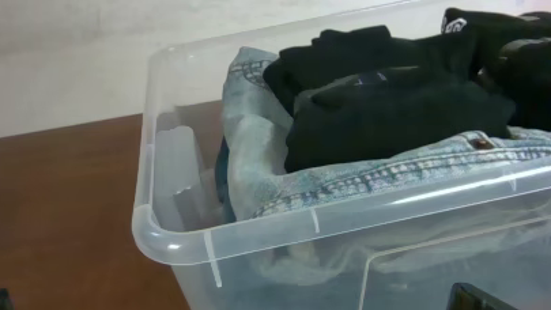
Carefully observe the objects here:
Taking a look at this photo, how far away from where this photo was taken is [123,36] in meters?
0.556

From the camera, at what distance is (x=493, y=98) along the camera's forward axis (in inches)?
9.44

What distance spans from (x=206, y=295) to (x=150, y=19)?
0.446 meters

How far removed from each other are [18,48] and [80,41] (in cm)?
8.3

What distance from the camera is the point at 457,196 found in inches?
7.14

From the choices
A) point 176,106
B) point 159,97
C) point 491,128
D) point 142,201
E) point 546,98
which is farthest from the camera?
point 176,106

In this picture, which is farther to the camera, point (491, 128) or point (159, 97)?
point (159, 97)

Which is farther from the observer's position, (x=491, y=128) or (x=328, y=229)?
(x=491, y=128)

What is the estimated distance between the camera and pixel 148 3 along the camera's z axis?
0.540 meters

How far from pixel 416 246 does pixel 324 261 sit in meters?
0.044

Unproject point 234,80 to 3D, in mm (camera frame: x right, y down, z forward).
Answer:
(-34, -60, 355)

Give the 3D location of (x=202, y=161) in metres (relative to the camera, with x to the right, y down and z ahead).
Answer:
(-0.055, 0.005, 0.327)

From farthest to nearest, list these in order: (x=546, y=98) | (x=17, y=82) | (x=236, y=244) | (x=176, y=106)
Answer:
(x=17, y=82)
(x=176, y=106)
(x=546, y=98)
(x=236, y=244)

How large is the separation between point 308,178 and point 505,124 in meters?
0.102

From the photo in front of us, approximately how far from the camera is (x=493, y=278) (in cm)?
23.8

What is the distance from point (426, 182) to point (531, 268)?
0.331 ft

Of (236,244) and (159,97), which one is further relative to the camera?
(159,97)

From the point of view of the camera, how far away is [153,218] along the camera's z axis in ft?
0.609

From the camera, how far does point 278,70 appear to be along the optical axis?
1.072 feet

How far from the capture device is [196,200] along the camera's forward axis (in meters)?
0.266

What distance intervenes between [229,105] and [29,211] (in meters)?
0.255

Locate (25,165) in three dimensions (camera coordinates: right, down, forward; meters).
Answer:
(-0.311, 0.013, 0.520)

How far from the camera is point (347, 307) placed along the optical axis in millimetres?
222
